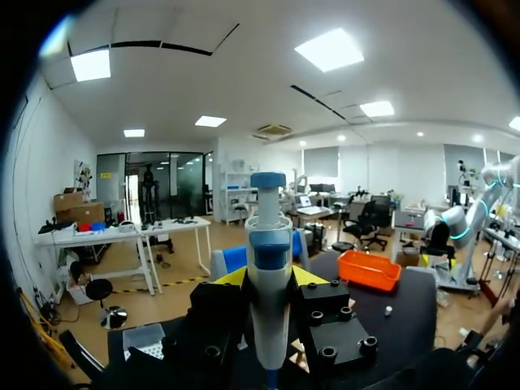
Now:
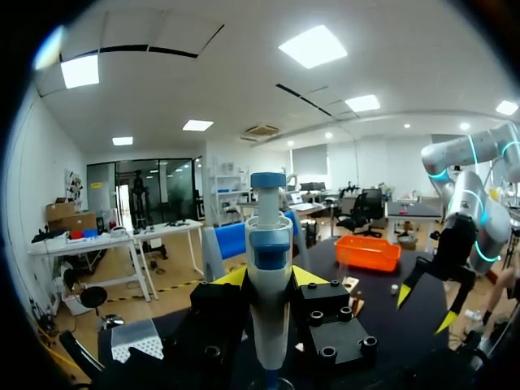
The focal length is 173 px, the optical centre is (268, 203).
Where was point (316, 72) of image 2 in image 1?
[331, 76]
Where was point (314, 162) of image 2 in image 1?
[325, 164]
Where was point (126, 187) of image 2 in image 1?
[136, 177]
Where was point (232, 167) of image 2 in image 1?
[243, 164]
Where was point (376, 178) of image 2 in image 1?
[386, 183]
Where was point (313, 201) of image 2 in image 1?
[321, 204]
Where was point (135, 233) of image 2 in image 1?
[143, 229]
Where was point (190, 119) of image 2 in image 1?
[203, 115]
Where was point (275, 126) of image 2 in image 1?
[288, 126]
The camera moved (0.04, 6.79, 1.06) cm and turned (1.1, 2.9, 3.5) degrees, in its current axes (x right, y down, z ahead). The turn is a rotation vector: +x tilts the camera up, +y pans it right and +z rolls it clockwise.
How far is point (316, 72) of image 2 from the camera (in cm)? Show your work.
In image 1: (331, 76)
Lens distortion: too large to triangulate
Estimated depth ≈ 178.8 cm
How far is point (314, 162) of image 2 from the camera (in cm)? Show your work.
In image 1: (325, 164)
Lens distortion: small
With the camera's turn undone = (325, 164) rotated by (-1.1, -2.9, -3.5) degrees = (313, 165)
Shift in y = 165 - 162 = 3 px, too small to triangulate
Estimated depth ≈ 586.1 cm
